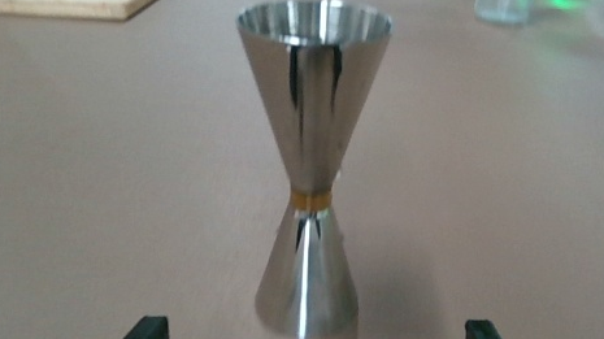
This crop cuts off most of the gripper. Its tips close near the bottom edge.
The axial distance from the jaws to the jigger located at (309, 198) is 0.4 in.
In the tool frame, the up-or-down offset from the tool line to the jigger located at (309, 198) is 1.6 in up.
